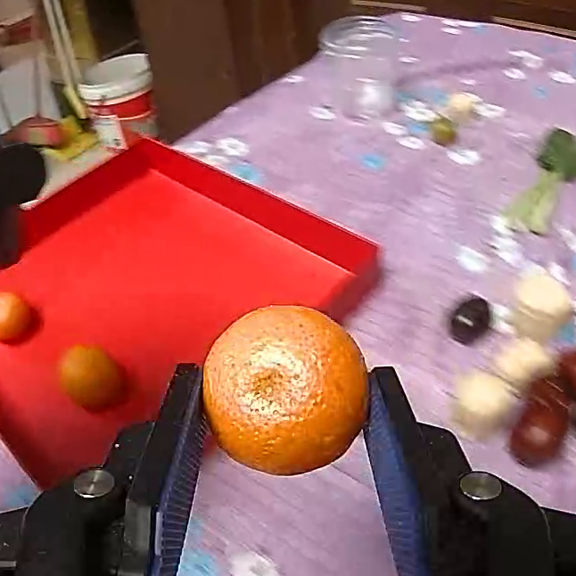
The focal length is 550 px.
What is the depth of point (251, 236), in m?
0.394
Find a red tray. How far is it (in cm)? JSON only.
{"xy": [156, 247], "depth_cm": 39.3}
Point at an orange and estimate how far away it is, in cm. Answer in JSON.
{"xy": [285, 376], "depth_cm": 10.5}
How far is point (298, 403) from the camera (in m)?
0.103
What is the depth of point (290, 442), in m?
0.102
